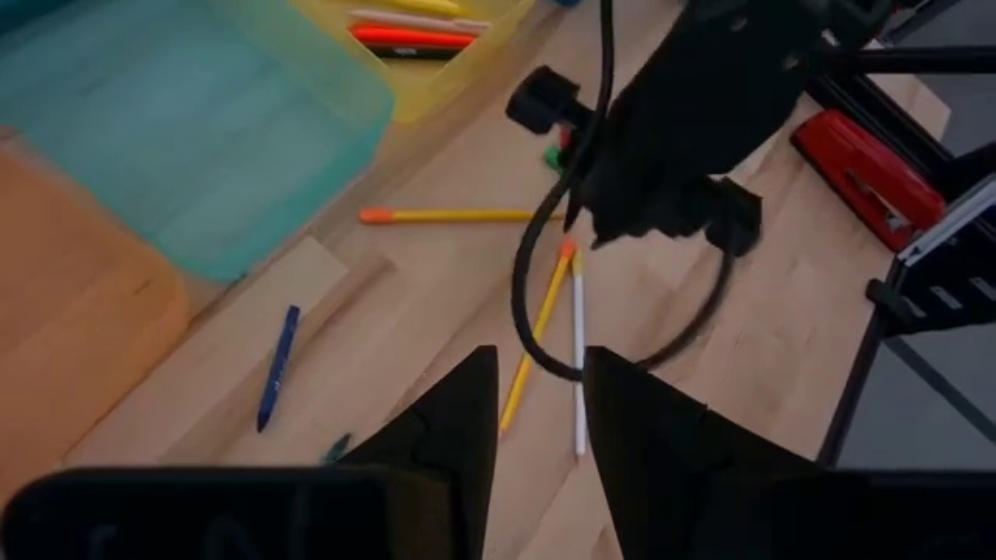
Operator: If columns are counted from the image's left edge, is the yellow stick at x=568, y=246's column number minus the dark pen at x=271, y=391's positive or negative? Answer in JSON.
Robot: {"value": "positive"}
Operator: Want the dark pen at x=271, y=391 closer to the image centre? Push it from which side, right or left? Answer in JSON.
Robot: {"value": "left"}
